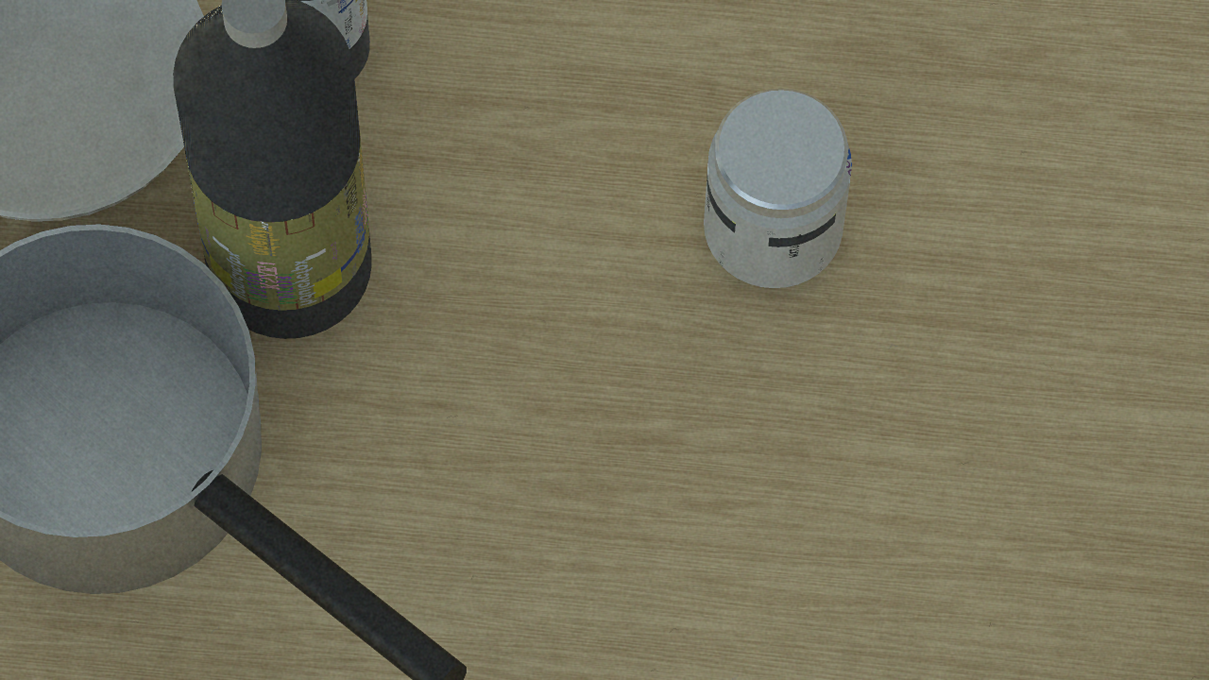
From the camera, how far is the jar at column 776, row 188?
7.8 ft.
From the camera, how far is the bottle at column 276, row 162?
7.4 ft.
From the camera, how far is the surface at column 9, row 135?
8.2 ft.
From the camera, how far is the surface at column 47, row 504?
7.9 ft.
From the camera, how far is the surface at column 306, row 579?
7.5 ft.
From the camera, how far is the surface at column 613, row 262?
8.1 ft.
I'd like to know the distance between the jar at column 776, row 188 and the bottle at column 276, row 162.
0.9 ft.
